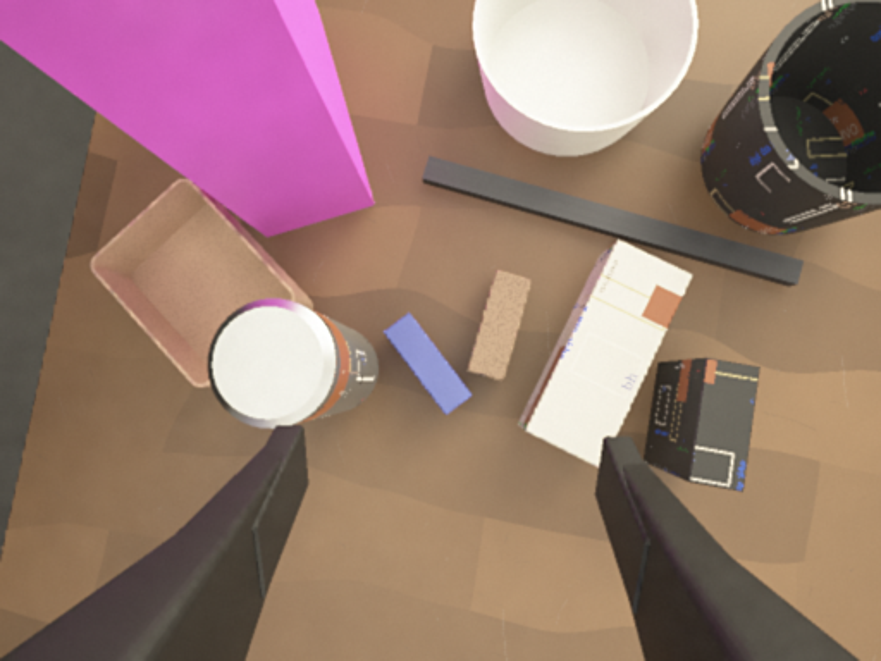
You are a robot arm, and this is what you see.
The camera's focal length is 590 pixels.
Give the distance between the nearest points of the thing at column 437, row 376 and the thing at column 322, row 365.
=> 0.5 inches.
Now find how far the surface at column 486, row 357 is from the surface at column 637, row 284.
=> 3.6 inches.
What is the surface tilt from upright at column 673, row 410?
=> 0 deg.
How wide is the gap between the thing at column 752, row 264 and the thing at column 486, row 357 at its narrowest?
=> 1.8 inches.
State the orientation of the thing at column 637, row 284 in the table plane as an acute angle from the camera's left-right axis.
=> 63 deg.
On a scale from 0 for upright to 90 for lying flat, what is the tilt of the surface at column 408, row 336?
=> 90 deg.
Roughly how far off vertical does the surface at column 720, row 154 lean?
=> 5 deg.
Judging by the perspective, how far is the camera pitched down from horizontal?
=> 85 deg.
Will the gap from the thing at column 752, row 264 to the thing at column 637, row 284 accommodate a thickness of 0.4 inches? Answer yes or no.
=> Yes.
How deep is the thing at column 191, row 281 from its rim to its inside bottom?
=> 1.6 inches.
